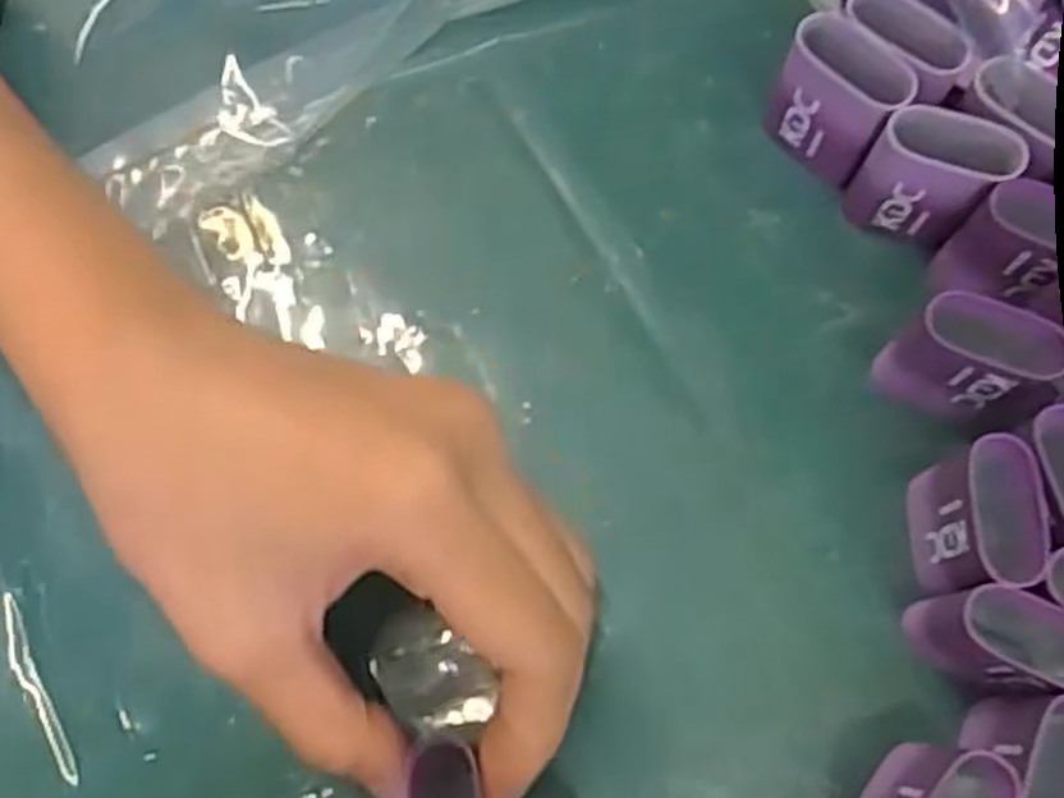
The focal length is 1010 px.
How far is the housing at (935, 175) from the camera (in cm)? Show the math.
Edge pixels: (973, 115), (899, 239)
Actual span ≈ 3.9 cm
Apparent span = √((973 − 899)² + (239 − 115)²) = 144 px
Distance from the camera = focal length × actual span ÷ apparent span = 1010 × 3.9 ÷ 144 = 27.4 cm
